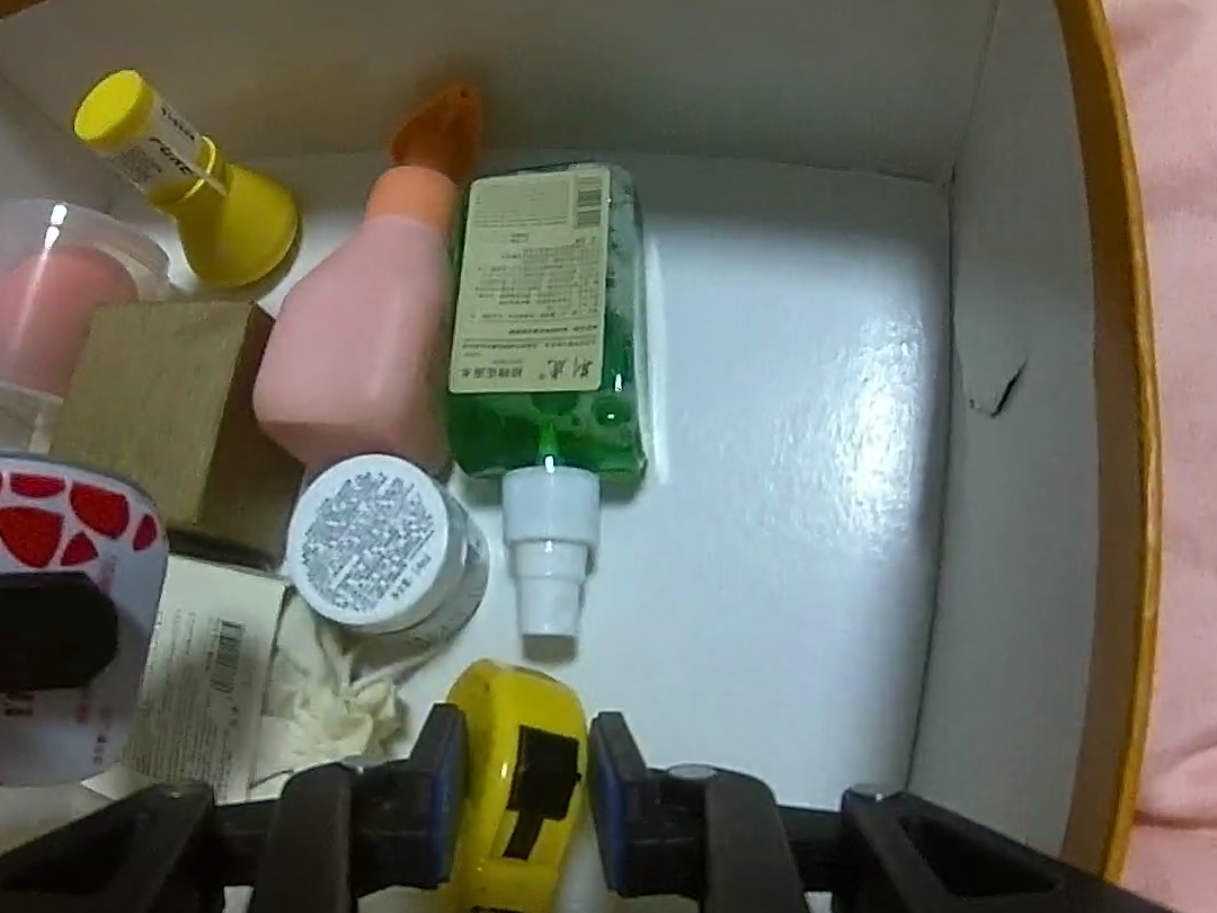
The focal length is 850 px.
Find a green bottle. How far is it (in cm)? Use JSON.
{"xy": [547, 344], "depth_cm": 18.9}
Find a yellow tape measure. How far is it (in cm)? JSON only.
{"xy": [529, 726], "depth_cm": 13.8}
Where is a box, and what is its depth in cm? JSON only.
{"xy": [885, 548], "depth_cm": 18.8}
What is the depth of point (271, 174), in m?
0.25
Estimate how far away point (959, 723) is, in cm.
14.7
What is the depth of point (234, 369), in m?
0.19
